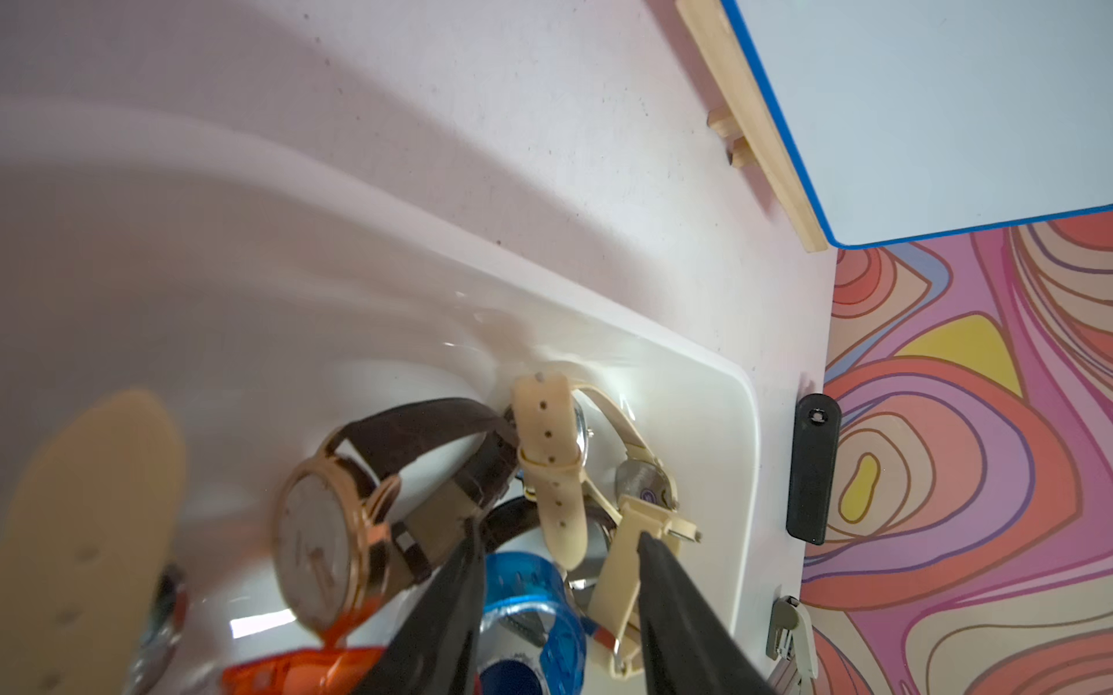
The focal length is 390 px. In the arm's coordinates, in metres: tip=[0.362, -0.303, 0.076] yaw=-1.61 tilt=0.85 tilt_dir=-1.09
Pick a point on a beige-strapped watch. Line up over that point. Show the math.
Beige-strapped watch: at (548, 458)
Going straight down, the gripper lands at: (447, 489)
Error right in the picture ≈ 0.004 m
Error up in the picture ≈ 0.021 m
Picture right, in the arm's axes = (cos(yaw), sin(yaw)) = (cos(-1.61), sin(-1.61)) = (-0.039, -0.999)
Picture up, in the arm's axes = (-sin(yaw), cos(yaw)) = (0.999, -0.039)
Move = error right · picture right + error up · picture up = 0.004 · (-0.039, -0.999) + 0.021 · (0.999, -0.039) = (0.021, -0.005) m
Target = tip + move = (0.362, -0.303) + (0.021, -0.005) = (0.383, -0.308) m
Length of the move = √(0.021² + (-0.005)²) = 0.022 m
Already lined up (within 0.02 m)? 0.022 ≥ 0.02, so no
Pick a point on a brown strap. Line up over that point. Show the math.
Brown strap: at (420, 428)
Going straight down, the gripper lands at: (447, 489)
Error right in the picture ≈ -0.019 m
Error up in the picture ≈ 0.028 m
Picture right, in the arm's axes = (cos(yaw), sin(yaw)) = (cos(-1.61), sin(-1.61)) = (-0.039, -0.999)
Picture up, in the arm's axes = (-sin(yaw), cos(yaw)) = (0.999, -0.039)
Move = error right · picture right + error up · picture up = -0.019 · (-0.039, -0.999) + 0.028 · (0.999, -0.039) = (0.029, 0.018) m
Target = tip + move = (0.362, -0.303) + (0.029, 0.018) = (0.391, -0.285) m
Length of the move = √(0.029² + 0.018²) = 0.034 m
Already lined up (within 0.02 m)? 0.034 ≥ 0.02, so no
